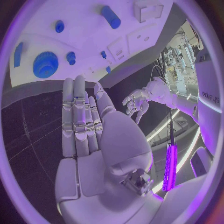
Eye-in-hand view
<question>Which has the larger distance to the camera, point [80, 67] or the small blue round peg seen at [71, 58]?</question>
<answer>point [80, 67]</answer>
<question>How far into the scene is point [154, 58], counting from the camera? Report lengths in cm. Number only.</question>
<answer>41.2</answer>
<question>Pick the farther one: point [161, 137] or point [67, 52].</question>
<answer>point [161, 137]</answer>
<question>Between the small blue round peg seen at [71, 58] and point [67, 52], how far is it? Report lengths in cm. Number only.</question>
<answer>1.5</answer>
<question>How much more remote from the camera is point [128, 56] than point [110, 46]? Report lengths in cm. Number only.</question>
<answer>10.5</answer>
